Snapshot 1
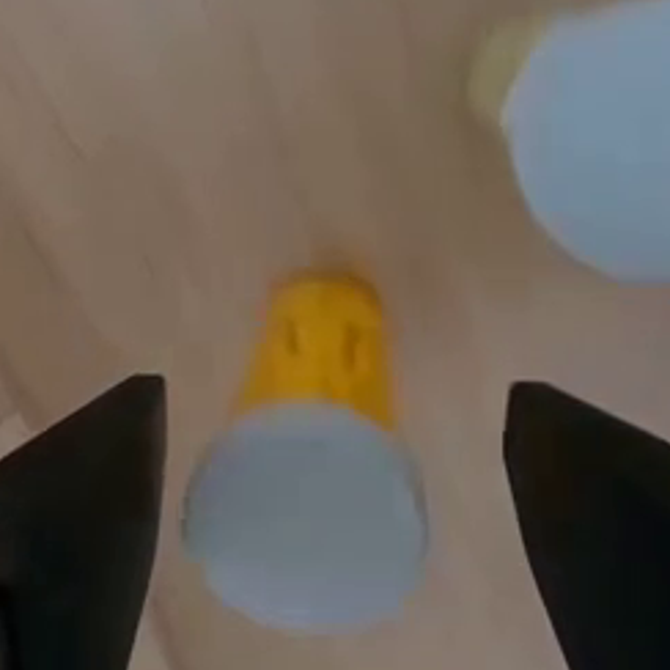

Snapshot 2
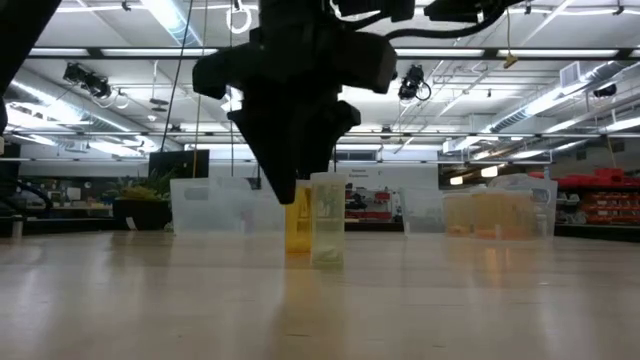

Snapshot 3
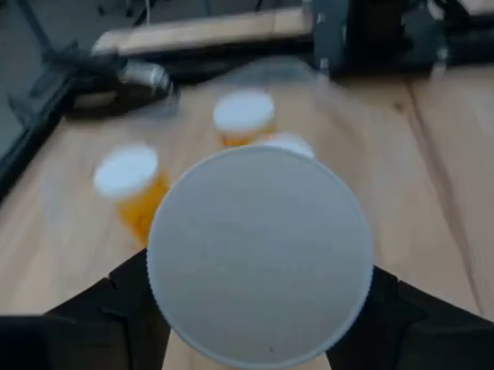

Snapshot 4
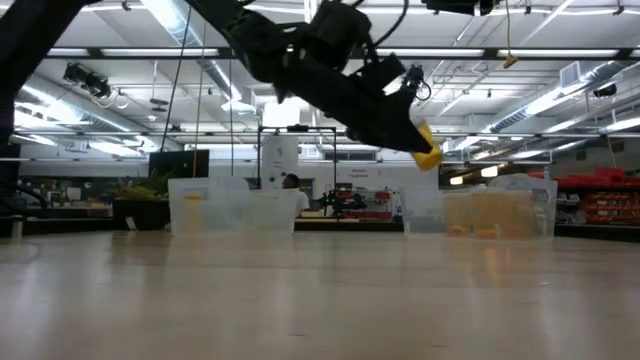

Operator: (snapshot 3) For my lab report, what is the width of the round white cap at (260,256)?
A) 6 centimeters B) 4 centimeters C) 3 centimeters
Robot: B
